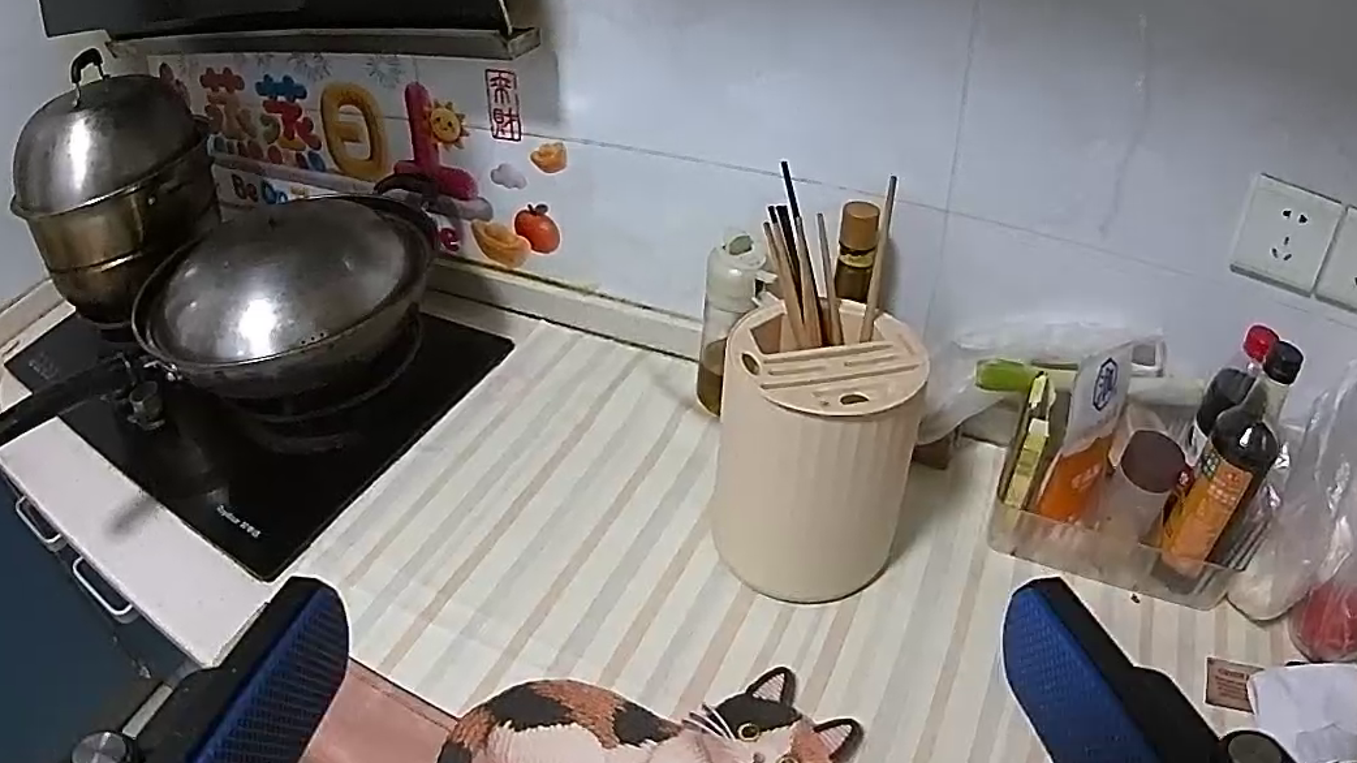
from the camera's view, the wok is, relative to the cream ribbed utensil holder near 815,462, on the left.
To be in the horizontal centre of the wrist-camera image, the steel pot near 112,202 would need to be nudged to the right.
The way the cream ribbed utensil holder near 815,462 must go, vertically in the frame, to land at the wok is up.
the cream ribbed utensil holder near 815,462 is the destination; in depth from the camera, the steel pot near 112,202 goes closer
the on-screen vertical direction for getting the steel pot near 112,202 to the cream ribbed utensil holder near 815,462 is down
